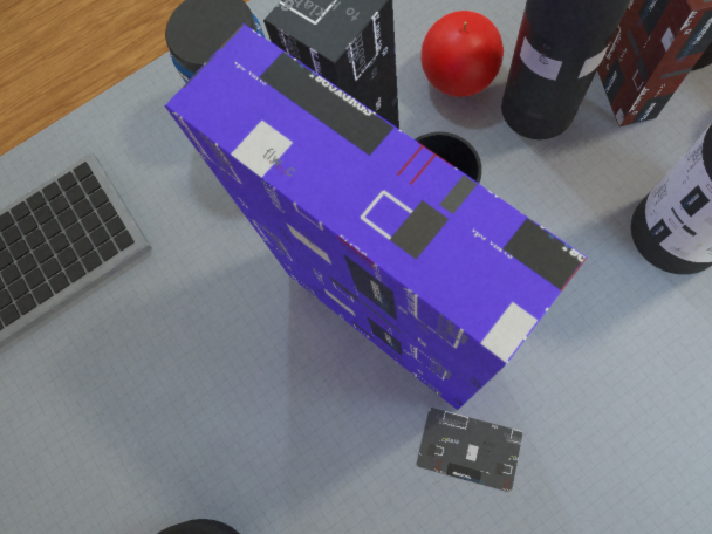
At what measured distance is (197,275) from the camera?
621 millimetres

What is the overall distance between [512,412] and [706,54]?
0.404 metres

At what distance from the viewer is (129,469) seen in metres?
0.572

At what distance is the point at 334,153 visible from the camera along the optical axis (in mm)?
292

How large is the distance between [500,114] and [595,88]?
102 mm

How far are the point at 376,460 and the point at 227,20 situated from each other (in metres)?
0.412

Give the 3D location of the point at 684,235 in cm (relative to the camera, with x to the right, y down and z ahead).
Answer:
(27.2, -2.6, 50.7)

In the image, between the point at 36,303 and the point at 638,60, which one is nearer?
the point at 638,60

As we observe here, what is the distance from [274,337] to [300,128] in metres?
0.331

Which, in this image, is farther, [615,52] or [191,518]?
[615,52]

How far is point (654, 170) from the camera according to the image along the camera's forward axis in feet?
1.992

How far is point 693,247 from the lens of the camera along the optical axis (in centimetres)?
51.3

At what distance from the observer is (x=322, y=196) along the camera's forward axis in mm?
286

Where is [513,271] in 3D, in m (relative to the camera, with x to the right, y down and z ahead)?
(0.069, 0.002, 0.268)

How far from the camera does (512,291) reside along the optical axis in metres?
0.265

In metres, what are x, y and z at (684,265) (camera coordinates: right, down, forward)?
(0.296, -0.002, 0.550)

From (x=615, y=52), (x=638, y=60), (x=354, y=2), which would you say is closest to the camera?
(x=354, y=2)

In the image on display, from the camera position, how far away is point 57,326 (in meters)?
0.620

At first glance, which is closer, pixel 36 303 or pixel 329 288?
pixel 329 288

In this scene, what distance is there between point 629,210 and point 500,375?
0.208 m

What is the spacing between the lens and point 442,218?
0.911 ft

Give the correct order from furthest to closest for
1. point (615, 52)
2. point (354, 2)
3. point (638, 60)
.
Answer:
1. point (615, 52)
2. point (638, 60)
3. point (354, 2)

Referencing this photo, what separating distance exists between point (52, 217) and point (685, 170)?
593 mm
